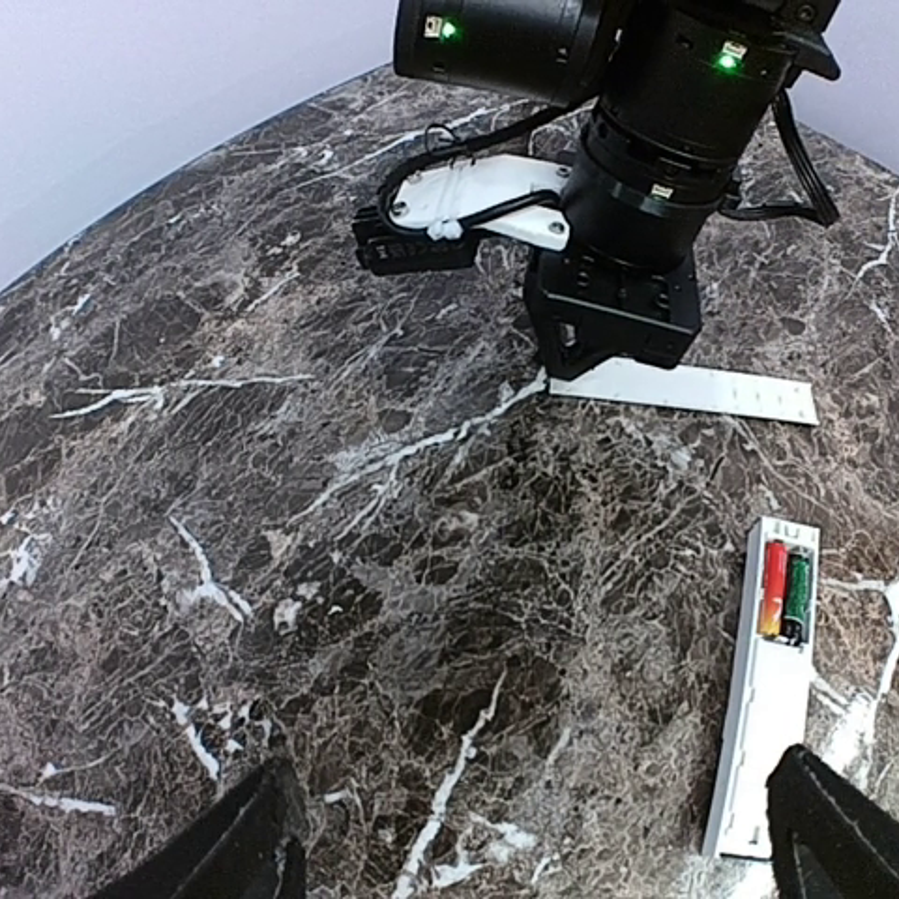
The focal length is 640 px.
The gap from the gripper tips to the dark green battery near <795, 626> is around 19.2 centimeters.
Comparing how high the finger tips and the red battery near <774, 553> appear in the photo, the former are lower.
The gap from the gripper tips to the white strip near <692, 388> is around 27.6 centimeters.
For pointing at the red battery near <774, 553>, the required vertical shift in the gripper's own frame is down.
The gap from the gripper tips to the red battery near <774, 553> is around 20.3 centimeters.
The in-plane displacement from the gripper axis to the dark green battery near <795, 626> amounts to 11.1 centimeters right and 8.0 centimeters down.
